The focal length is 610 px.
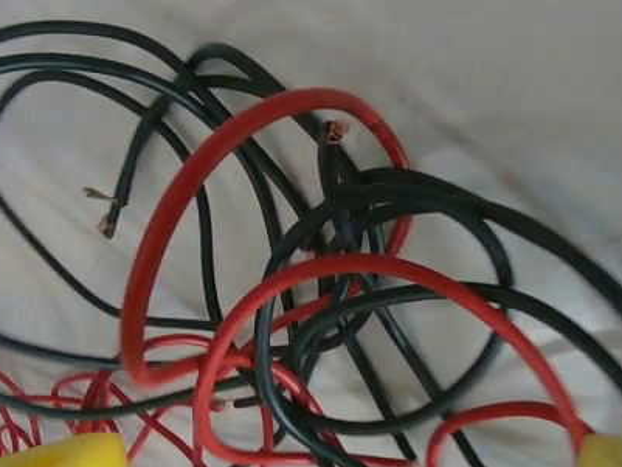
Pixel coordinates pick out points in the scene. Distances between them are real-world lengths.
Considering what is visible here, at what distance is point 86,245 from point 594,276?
0.567ft

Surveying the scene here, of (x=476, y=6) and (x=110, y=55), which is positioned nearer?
(x=476, y=6)

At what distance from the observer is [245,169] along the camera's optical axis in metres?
0.154

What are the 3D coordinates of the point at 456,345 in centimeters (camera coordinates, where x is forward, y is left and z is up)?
(13.9, -3.4, -2.6)

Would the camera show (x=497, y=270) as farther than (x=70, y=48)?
No

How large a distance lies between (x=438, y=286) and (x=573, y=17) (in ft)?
0.166

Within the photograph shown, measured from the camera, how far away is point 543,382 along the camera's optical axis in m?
0.114

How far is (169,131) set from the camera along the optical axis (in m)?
0.166

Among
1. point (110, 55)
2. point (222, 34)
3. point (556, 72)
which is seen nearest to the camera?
point (556, 72)

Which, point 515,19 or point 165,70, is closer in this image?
point 515,19

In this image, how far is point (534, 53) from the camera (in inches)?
4.07

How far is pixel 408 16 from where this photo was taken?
0.114 m

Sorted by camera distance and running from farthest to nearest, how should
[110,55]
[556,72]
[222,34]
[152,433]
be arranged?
[152,433] → [110,55] → [222,34] → [556,72]

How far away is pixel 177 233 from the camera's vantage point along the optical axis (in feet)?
0.605

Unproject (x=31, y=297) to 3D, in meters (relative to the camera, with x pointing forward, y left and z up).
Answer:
(0.266, 0.119, -0.027)

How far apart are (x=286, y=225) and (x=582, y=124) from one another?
77 millimetres

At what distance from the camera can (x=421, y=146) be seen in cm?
12.4

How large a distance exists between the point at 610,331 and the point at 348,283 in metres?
0.056

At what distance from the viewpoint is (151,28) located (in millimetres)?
157

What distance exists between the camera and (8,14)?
19.1 cm

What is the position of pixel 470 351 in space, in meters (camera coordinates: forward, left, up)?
(0.137, -0.037, -0.027)

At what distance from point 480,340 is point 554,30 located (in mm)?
67
